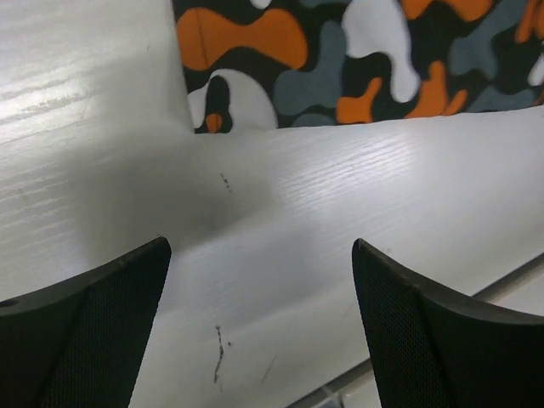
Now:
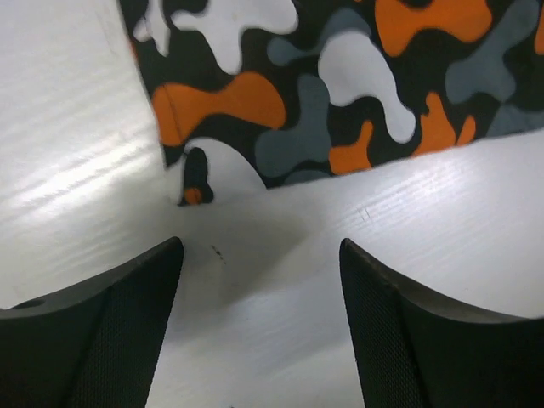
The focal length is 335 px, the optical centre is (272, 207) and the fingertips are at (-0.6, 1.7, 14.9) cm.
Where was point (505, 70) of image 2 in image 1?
[492, 54]
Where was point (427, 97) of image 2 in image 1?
[431, 64]
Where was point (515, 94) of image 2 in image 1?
[499, 77]
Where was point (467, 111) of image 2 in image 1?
[462, 85]
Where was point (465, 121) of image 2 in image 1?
[457, 93]
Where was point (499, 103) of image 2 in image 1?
[486, 82]
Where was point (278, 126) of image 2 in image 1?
[297, 67]
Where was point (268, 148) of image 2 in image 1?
[286, 87]
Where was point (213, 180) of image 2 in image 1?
[233, 111]
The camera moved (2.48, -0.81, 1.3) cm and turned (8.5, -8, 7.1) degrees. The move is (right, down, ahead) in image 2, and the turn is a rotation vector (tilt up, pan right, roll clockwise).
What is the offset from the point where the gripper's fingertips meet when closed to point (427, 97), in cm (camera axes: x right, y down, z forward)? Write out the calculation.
Same point in image 1: (431, 64)
Lens distortion: small
With the camera's turn undone = (431, 64) rotated by (-8.5, 8, -7.1) degrees = (465, 90)
Disparity in x = 465 - 427 = 38 px
Pixels from centre = 465 - 272 = 193 px
Depth = (focal length × move right - pixels from centre × move ahead) / disparity = (335 × 2.48 - 193 × 1.3) / 38 = (830.8 - 250.9) / 38 = 579.9 / 38 = 15.3 cm
Right of the camera = (x - centre x) × depth / focal length = (427 - 272) × 15.3 / 335 = 7.1 cm
Down from the camera = (y - centre y) × depth / focal length = (97 - 207) × 15.3 / 335 = -5.0 cm
Offset = (right, down, depth) - fingertips = (7.1, -5.0, 15.3) - (-0.6, 1.7, 14.9) = (7.7, -6.7, 0.4) cm
Would closing now pinch that exact spot? no
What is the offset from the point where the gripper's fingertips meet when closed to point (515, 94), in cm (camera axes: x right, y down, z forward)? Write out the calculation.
Same point in image 1: (499, 77)
Lens distortion: small
With the camera's turn undone = (499, 77) rotated by (-8.5, 8, -7.1) degrees = (543, 90)
Disparity in x = 543 - 515 = 28 px
Pixels from centre = 543 - 272 = 271 px
Depth = (focal length × move right - pixels from centre × move ahead) / disparity = (335 × 2.48 - 271 × 1.3) / 28 = (830.8 - 352.3) / 28 = 478.5 / 28 = 17.1 cm
Right of the camera ≈ 12.6 cm
Down from the camera ≈ -5.8 cm
Offset = (right, down, depth) - fingertips = (12.6, -5.8, 17.1) - (-0.6, 1.7, 14.9) = (13.2, -7.5, 2.2) cm
Would closing now pinch that exact spot? no
